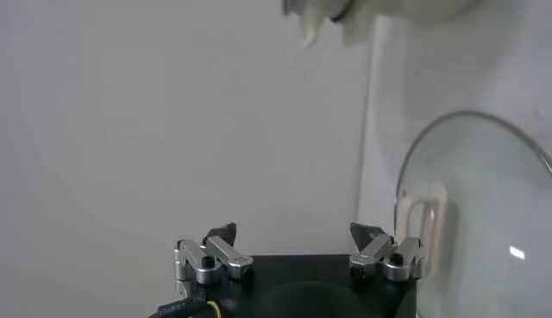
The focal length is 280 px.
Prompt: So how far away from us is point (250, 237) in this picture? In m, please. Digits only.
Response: 0.707

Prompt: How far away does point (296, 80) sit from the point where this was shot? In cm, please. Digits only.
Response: 64.1

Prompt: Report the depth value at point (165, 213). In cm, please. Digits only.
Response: 68.5

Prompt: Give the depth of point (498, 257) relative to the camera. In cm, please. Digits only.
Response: 28.0

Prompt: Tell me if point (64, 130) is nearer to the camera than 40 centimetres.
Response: no

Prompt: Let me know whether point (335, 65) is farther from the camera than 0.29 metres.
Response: yes

